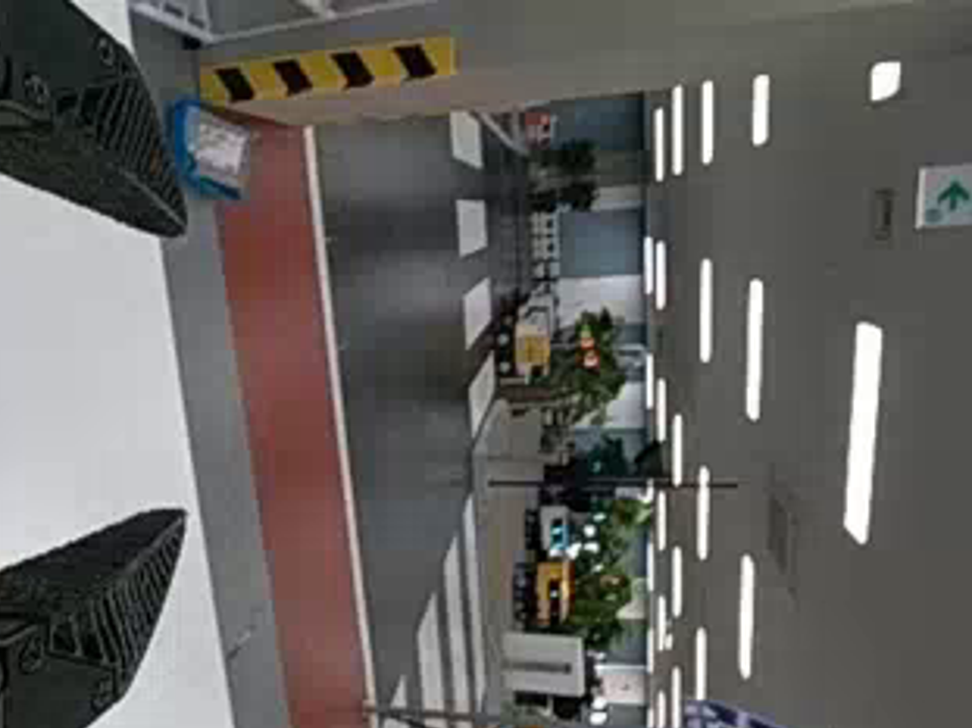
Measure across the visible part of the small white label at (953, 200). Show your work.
Physical size ~ 22.1 cm
Opposite edges: (953, 167), (953, 226)
Apparent size = 226 - 167 = 59 px
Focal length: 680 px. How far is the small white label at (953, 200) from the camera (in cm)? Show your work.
Distance from the camera = focal length * physical size / apparent size = 680 * 22.1 / 59 = 254.7 cm
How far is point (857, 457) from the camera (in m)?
3.839
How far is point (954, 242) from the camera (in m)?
2.848
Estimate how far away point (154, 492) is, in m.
0.522
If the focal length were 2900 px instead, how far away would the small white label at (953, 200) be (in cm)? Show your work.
Distance from the camera = focal length * physical size / apparent size = 2900 * 22.1 / 59 = 1086.3 cm
